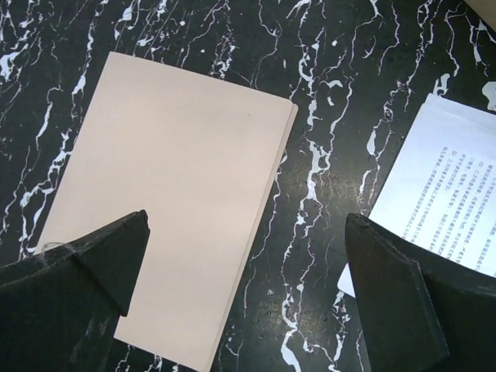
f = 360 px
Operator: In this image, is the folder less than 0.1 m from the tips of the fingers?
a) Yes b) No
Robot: b) No
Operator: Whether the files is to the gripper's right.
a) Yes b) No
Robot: a) Yes
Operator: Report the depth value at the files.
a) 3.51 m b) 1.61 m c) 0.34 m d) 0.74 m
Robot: c) 0.34 m
